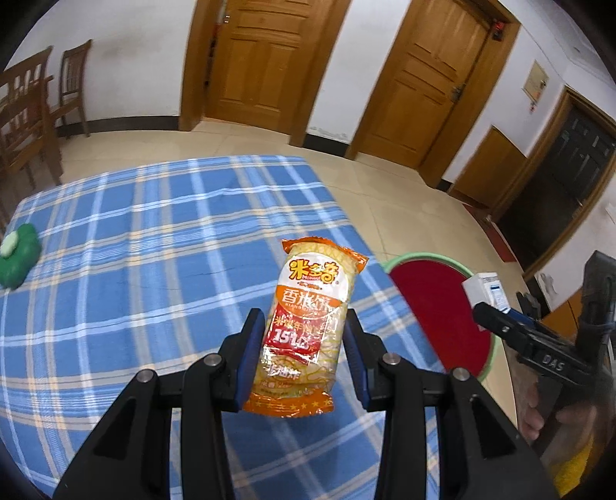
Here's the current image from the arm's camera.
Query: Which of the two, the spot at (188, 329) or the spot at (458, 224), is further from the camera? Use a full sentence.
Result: As for the spot at (188, 329) and the spot at (458, 224), the farther away is the spot at (458, 224).
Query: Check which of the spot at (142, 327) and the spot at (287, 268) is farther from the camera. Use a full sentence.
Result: Of the pair the spot at (142, 327) and the spot at (287, 268), the one farther out is the spot at (142, 327).
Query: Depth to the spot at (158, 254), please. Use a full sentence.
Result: The distance from the camera to the spot at (158, 254) is 21.0cm.
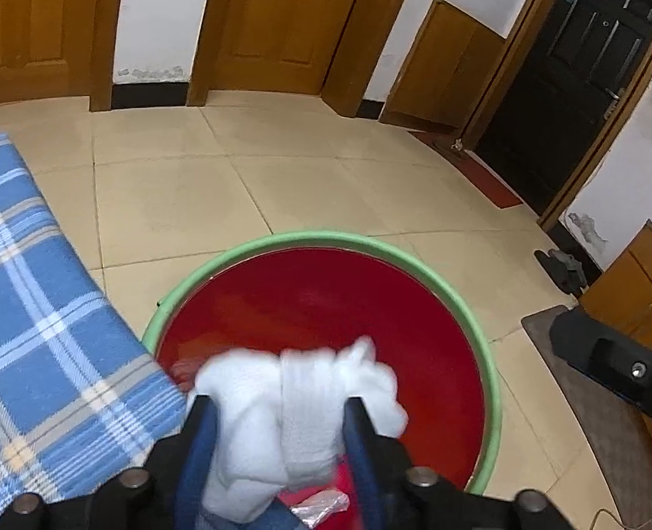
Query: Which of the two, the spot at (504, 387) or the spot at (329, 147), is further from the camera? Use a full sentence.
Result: As for the spot at (504, 387) and the spot at (329, 147), the farther away is the spot at (329, 147).
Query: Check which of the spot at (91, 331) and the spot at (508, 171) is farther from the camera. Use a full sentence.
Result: Of the pair the spot at (91, 331) and the spot at (508, 171), the one farther out is the spot at (508, 171).
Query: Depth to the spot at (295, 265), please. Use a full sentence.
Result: The distance from the camera to the spot at (295, 265) is 30.6cm.
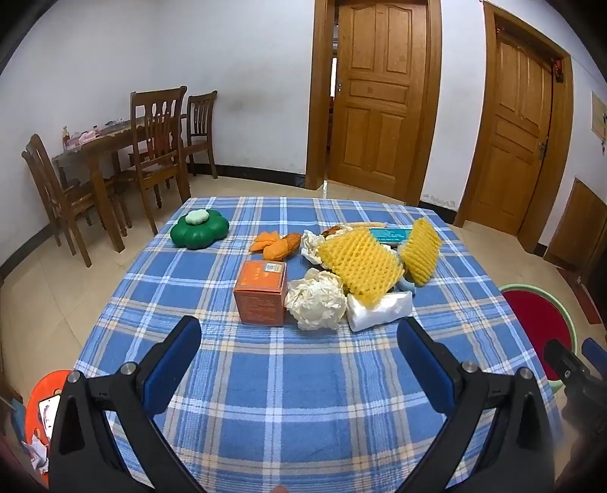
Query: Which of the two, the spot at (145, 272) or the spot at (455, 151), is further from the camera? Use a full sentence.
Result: As for the spot at (145, 272) and the spot at (455, 151), the farther away is the spot at (455, 151).
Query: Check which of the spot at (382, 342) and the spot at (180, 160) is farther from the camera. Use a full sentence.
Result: Of the pair the spot at (382, 342) and the spot at (180, 160), the one farther out is the spot at (180, 160).
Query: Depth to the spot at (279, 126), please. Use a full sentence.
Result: The distance from the camera to the spot at (279, 126) is 180.5cm.
